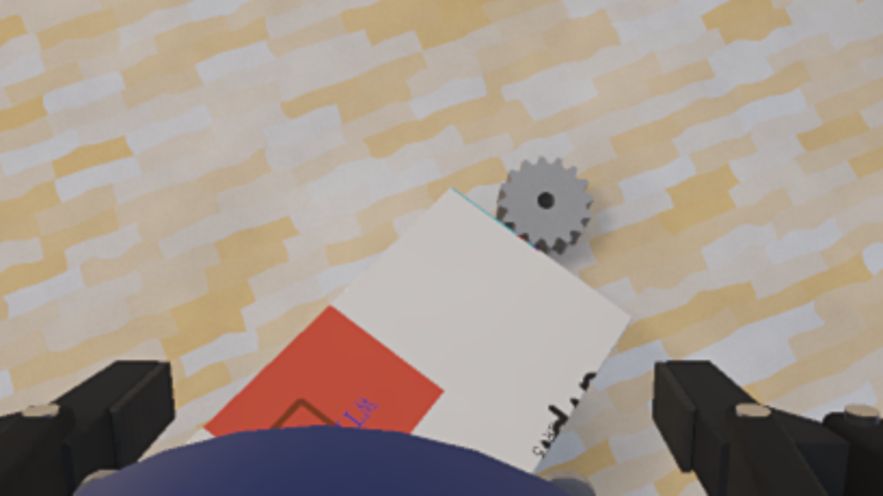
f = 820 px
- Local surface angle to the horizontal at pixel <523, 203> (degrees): 0°
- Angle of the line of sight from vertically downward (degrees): 17°
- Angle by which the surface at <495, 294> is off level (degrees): 26°
